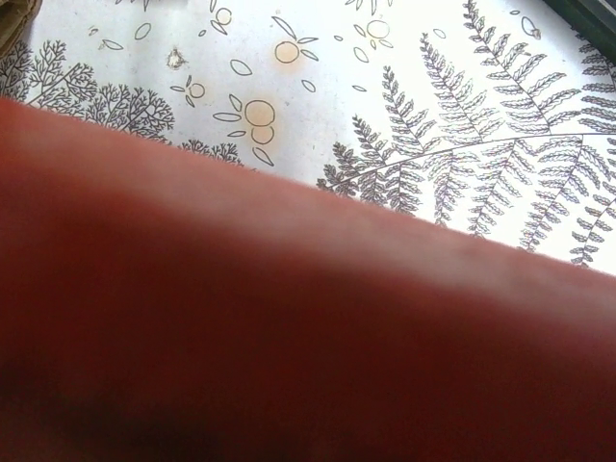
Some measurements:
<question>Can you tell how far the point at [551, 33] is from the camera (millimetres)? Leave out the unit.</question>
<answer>156</answer>
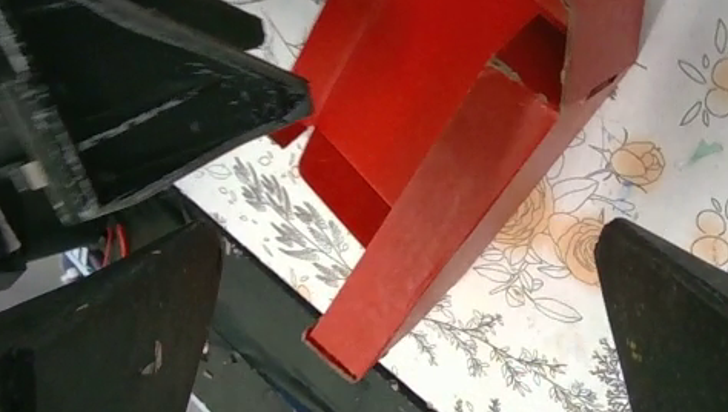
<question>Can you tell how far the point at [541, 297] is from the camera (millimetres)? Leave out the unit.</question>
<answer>272</answer>
